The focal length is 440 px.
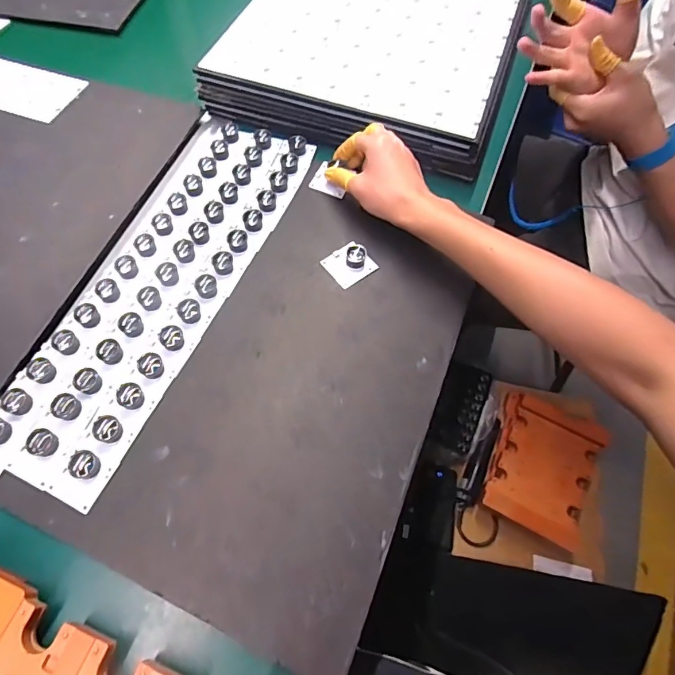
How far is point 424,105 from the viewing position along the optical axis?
21.40 inches

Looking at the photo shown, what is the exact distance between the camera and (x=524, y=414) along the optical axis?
3.079ft

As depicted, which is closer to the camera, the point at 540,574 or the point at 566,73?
the point at 566,73

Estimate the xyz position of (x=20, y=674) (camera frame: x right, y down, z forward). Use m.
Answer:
(-0.210, 0.223, 0.264)

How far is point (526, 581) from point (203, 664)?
735 millimetres

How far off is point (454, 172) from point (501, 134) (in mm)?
110

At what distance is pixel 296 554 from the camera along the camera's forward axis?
0.34m

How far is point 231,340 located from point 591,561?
840 millimetres

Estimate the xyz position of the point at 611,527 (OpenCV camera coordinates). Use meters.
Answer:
(0.638, 0.453, 1.106)

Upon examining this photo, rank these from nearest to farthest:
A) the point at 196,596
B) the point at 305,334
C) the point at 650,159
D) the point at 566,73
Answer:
the point at 196,596, the point at 305,334, the point at 566,73, the point at 650,159

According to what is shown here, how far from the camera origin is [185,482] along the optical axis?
14.17 inches

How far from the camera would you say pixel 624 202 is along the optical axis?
2.266 ft

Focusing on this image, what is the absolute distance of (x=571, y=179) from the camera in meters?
0.78

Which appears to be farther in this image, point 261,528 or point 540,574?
point 540,574

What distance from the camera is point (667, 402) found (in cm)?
33.6

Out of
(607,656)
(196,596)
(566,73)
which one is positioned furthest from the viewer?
(607,656)

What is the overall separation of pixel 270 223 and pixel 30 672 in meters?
0.44

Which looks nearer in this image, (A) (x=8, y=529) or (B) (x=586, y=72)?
(A) (x=8, y=529)

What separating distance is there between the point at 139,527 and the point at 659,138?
67.3cm

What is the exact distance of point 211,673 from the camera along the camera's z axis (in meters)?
0.31

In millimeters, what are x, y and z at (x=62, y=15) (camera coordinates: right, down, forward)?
(-447, -518, 677)

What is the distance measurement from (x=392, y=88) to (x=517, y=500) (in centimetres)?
74.0

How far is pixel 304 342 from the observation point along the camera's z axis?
0.44 meters
